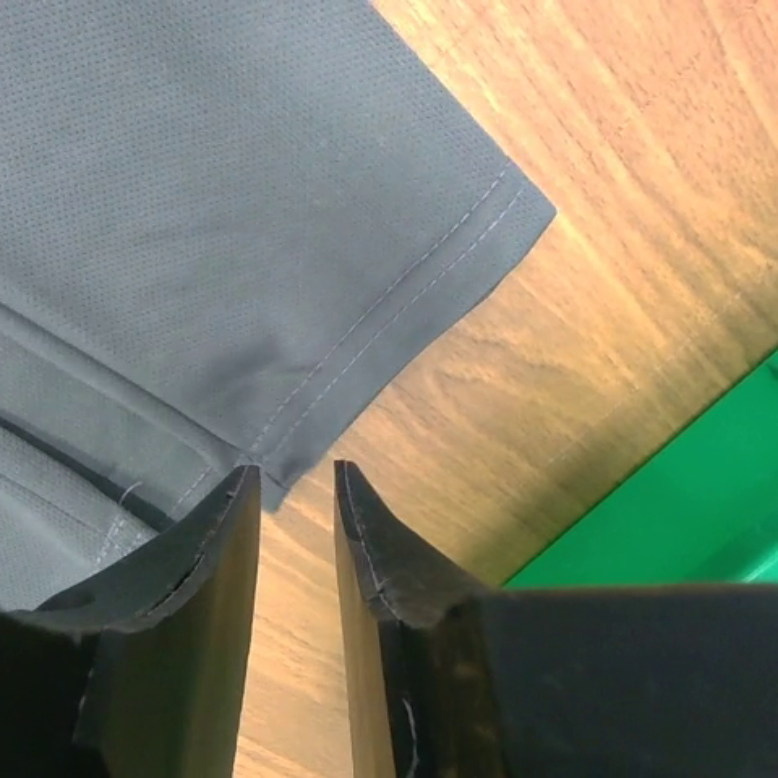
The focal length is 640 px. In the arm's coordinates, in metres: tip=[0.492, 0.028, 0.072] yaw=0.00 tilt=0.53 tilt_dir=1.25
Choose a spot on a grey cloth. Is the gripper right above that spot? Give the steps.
Grey cloth: pixel (158, 230)
Going straight down, the gripper lands at: (275, 413)
Error right in the image ≈ -0.028 m
Error up in the image ≈ 0.052 m
Image right, in the arm's axes = (cos(yaw), sin(yaw)) = (cos(0.00), sin(0.00)) = (1.000, 0.000)
Image up, in the arm's axes = (-sin(yaw), cos(yaw)) = (0.000, 1.000)
Move = error right × image right + error up × image up = -0.028 × (1.000, 0.000) + 0.052 × (0.000, 1.000) = (-0.028, 0.052) m
Target = tip + move = (0.492, 0.028) + (-0.028, 0.052) = (0.464, 0.080) m
Length of the move = √((-0.028)² + 0.052²) = 0.059 m
Lined up (within 0.02 m)? 0.059 ≥ 0.02, so no
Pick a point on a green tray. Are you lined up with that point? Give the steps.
Green tray: pixel (730, 503)
Going straight down, the gripper lands at: (275, 413)
Error right in the image ≈ 0.121 m
Error up in the image ≈ -0.022 m
Image right, in the arm's axes = (cos(yaw), sin(yaw)) = (cos(0.00), sin(0.00)) = (1.000, 0.000)
Image up, in the arm's axes = (-sin(yaw), cos(yaw)) = (0.000, 1.000)
Move = error right × image right + error up × image up = 0.121 × (1.000, 0.000) + (-0.022) × (0.000, 1.000) = (0.121, -0.022) m
Target = tip + move = (0.492, 0.028) + (0.121, -0.022) = (0.613, 0.006) m
Length of the move = √(0.121² + (-0.022)²) = 0.123 m
Lined up (within 0.02 m)? 0.123 ≥ 0.02, so no
